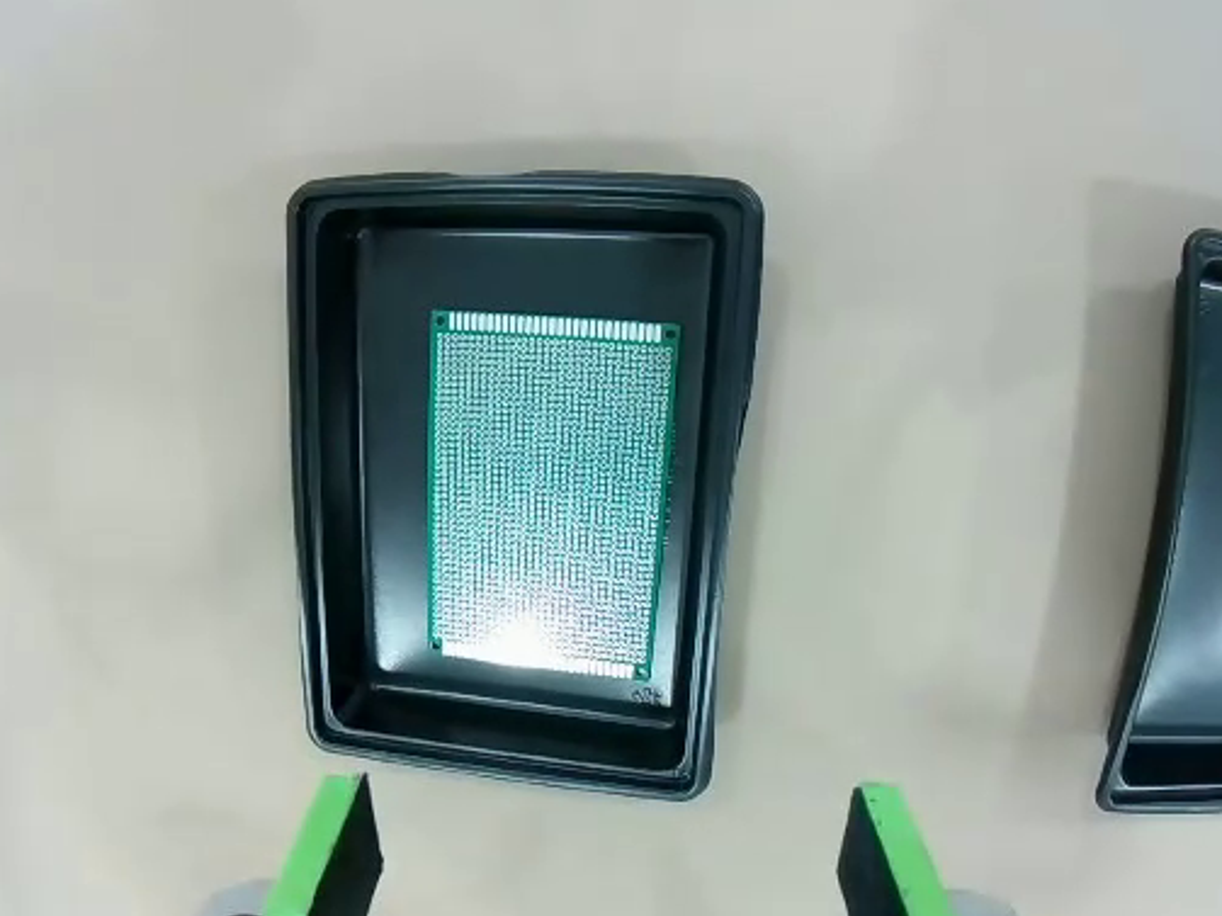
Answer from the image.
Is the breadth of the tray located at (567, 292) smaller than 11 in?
Yep
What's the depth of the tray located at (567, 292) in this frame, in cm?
26.1 cm
